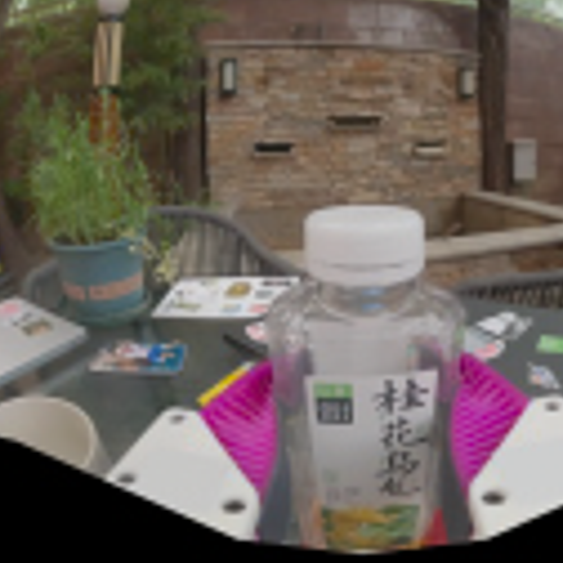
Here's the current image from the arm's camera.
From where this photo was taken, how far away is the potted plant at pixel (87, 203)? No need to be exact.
50 centimeters
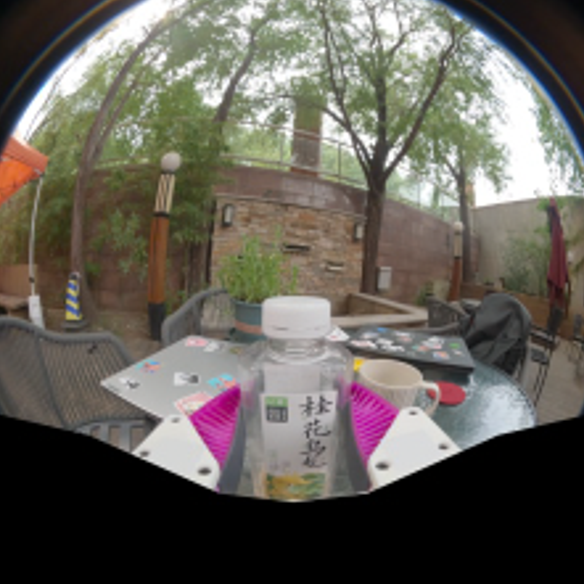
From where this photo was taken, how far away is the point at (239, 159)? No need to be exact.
309 centimeters
